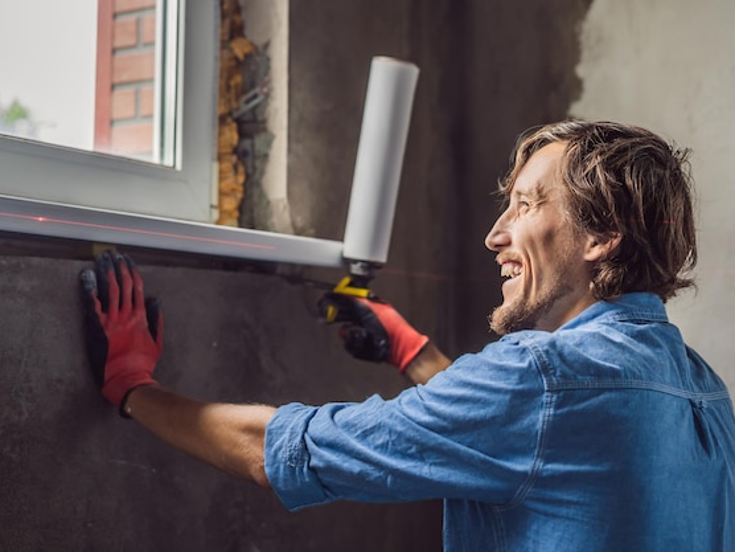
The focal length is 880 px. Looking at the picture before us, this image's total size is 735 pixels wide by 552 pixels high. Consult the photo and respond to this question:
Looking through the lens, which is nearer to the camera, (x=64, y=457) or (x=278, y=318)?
(x=64, y=457)

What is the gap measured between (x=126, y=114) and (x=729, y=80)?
1250 mm

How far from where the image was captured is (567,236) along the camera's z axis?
4.26ft

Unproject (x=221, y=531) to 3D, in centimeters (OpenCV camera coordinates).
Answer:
(-27, 46, 160)

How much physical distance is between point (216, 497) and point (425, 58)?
3.97ft

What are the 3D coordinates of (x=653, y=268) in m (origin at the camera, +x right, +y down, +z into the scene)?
(0.42, -0.01, 1.29)

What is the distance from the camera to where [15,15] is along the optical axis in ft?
4.71

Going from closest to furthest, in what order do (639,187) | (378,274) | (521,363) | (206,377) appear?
(521,363) < (639,187) < (206,377) < (378,274)

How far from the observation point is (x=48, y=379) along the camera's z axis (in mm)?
1332

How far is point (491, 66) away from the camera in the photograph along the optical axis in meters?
2.22

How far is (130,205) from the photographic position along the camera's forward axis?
1.57 meters

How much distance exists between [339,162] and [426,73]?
0.43 meters

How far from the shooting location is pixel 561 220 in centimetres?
130

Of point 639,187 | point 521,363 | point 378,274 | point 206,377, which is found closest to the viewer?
point 521,363

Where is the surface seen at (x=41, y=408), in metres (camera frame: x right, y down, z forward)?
(-0.49, 0.20, 1.32)

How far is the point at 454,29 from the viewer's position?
2.27 m

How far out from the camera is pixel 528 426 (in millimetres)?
1071

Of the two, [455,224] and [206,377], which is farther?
[455,224]

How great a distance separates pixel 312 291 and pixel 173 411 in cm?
59

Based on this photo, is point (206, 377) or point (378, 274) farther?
point (378, 274)

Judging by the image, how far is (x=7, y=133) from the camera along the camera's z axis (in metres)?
1.41

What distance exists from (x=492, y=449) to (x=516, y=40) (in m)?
1.38

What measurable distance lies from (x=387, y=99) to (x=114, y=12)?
0.53m
